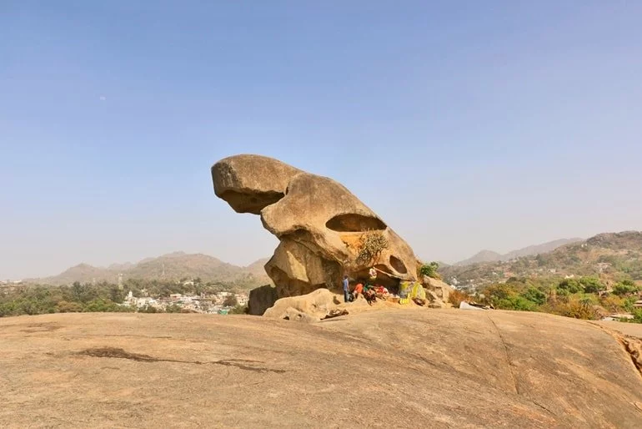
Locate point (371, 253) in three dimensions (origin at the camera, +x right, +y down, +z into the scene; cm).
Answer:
(209, 161, 1783)

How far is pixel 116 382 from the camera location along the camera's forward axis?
15.4 feet

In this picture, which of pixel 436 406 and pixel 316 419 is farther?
pixel 436 406

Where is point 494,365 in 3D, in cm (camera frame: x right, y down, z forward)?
(319, 278, 790)

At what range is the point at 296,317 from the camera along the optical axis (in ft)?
37.1

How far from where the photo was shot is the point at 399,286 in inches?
734

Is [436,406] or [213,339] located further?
[213,339]

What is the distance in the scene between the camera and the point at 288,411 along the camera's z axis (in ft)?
14.5

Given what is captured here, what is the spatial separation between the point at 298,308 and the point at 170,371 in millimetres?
8403

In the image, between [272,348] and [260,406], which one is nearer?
[260,406]

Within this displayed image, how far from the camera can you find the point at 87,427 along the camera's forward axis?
363 cm

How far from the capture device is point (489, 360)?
8.05 metres

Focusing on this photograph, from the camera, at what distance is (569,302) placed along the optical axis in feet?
100

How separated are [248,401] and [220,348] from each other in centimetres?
202

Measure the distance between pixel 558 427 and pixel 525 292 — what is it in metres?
38.4

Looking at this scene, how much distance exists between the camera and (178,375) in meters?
5.09

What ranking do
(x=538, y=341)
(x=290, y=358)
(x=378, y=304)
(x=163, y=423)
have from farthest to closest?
(x=378, y=304), (x=538, y=341), (x=290, y=358), (x=163, y=423)

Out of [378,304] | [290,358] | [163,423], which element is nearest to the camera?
[163,423]

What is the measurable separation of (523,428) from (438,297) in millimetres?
15705

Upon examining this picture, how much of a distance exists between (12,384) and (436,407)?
4649 mm

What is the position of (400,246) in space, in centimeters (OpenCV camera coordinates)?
(360, 145, 1947)

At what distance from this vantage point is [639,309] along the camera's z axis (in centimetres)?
2992

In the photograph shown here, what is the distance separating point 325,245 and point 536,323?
8509 mm
